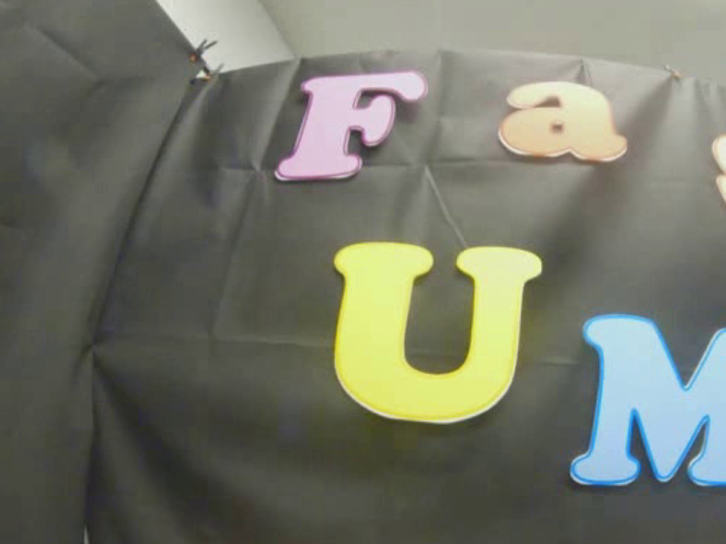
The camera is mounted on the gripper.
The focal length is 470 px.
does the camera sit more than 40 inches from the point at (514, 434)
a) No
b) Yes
a) No
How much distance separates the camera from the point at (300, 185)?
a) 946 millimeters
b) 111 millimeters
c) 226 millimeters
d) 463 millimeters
a) 946 millimeters
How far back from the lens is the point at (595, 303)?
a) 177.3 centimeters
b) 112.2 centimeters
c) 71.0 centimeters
c) 71.0 centimeters
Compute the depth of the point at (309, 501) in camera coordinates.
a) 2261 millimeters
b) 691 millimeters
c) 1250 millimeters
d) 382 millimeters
b) 691 millimeters
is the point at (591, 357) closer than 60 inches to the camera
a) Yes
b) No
a) Yes
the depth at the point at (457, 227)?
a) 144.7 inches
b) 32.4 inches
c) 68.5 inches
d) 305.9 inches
b) 32.4 inches
